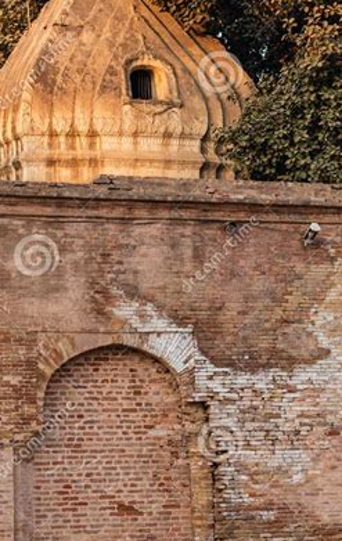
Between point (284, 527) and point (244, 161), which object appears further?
point (244, 161)

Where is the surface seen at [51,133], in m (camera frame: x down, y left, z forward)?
(-1.96, 1.70, 18.83)

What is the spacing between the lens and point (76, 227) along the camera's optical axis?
51.5 feet

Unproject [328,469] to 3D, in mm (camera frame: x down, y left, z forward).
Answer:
(2395, -1899, 16235)

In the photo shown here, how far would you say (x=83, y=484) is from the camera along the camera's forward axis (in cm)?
1554

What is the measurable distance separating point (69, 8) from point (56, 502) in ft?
27.0

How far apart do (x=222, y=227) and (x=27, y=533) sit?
430cm

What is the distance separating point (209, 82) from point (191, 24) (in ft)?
5.04

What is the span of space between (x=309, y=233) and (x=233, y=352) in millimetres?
1754

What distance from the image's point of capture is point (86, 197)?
1564 centimetres

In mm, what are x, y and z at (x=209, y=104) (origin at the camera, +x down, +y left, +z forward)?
(-2498, -586, 19841)

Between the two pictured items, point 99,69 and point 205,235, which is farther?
point 99,69

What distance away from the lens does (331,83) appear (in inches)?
780

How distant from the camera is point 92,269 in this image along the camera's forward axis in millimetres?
15687

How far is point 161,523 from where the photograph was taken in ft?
51.8

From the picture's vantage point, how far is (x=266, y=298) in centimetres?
1628

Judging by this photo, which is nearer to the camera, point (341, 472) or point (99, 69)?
point (341, 472)

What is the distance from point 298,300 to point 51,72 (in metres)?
5.42

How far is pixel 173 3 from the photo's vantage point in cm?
2119

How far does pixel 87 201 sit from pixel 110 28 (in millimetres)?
5177

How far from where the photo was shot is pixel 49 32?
65.3 feet
